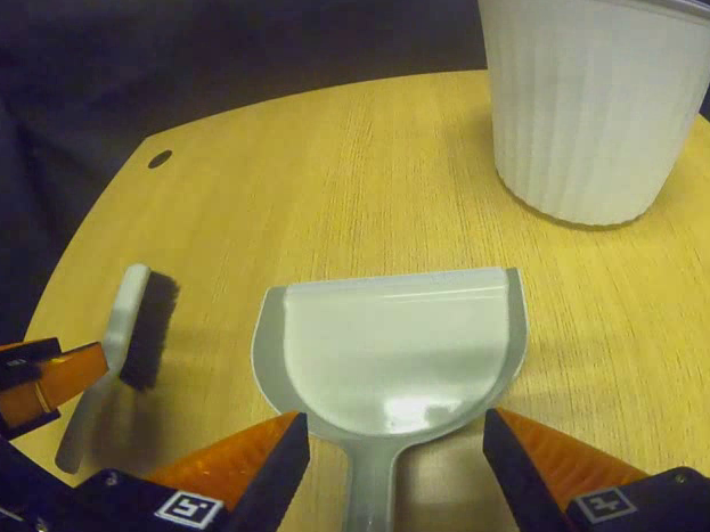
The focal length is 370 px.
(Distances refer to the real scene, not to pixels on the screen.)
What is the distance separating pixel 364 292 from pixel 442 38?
48.9 cm

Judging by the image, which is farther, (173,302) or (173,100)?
(173,100)

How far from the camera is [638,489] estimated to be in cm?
5.8

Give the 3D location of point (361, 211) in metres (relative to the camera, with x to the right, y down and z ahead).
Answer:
(0.007, -0.065, 0.378)

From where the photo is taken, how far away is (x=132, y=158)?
2.190 ft

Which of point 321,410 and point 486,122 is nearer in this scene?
point 321,410

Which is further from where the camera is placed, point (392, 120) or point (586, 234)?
point (392, 120)

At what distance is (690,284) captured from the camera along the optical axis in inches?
8.89

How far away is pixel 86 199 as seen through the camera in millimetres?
681

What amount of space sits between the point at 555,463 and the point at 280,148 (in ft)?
1.698

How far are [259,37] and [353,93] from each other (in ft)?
0.700

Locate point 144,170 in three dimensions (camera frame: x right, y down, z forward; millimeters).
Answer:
(-418, -209, 606)

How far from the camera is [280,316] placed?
1.023 feet

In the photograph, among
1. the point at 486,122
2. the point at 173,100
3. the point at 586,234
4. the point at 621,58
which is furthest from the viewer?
the point at 173,100

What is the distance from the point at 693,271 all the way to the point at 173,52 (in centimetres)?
87.1

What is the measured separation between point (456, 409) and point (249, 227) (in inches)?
12.19

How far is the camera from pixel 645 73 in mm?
139

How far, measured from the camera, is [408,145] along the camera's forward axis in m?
0.431

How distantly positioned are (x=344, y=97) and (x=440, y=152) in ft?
0.817

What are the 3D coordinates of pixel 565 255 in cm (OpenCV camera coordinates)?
(18.8, -1.1, 28.8)

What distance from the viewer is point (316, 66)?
0.552 metres

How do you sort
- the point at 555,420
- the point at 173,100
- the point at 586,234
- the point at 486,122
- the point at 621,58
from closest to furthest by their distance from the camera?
1. the point at 621,58
2. the point at 555,420
3. the point at 586,234
4. the point at 486,122
5. the point at 173,100

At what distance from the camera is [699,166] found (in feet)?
0.956
